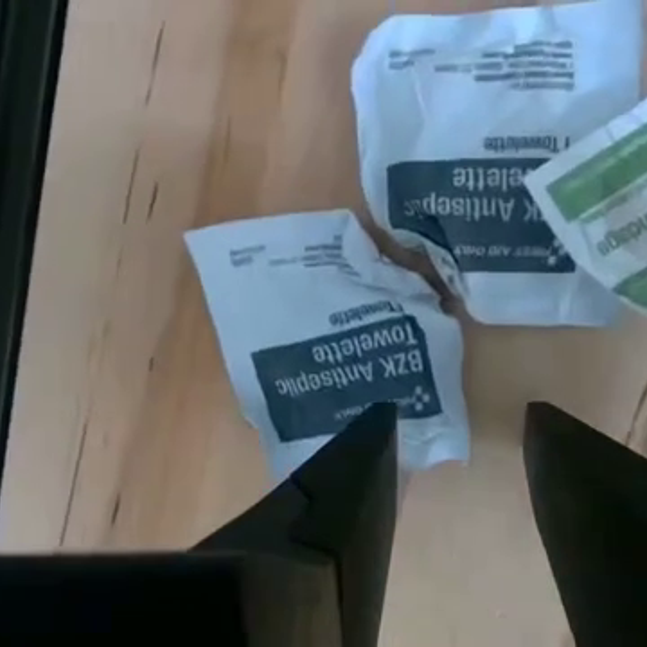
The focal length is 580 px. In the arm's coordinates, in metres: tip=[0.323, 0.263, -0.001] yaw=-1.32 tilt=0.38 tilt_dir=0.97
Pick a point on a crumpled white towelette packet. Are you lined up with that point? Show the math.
Crumpled white towelette packet: pixel (336, 360)
Where the gripper would land: (467, 422)
Error right in the picture ≈ -0.025 m
Error up in the picture ≈ 0.012 m
Picture right, in the arm's axes = (cos(yaw), sin(yaw)) = (cos(-1.32), sin(-1.32)) = (0.248, -0.969)
Picture up, in the arm's axes = (-sin(yaw), cos(yaw)) = (0.969, 0.248)
Move = error right · picture right + error up · picture up = -0.025 · (0.248, -0.969) + 0.012 · (0.969, 0.248) = (0.005, 0.027) m
Target = tip + move = (0.323, 0.263) + (0.005, 0.027) = (0.328, 0.290) m
Length of the move = √(0.005² + 0.027²) = 0.027 m
Lined up (within 0.02 m)? 0.027 ≥ 0.02, so no
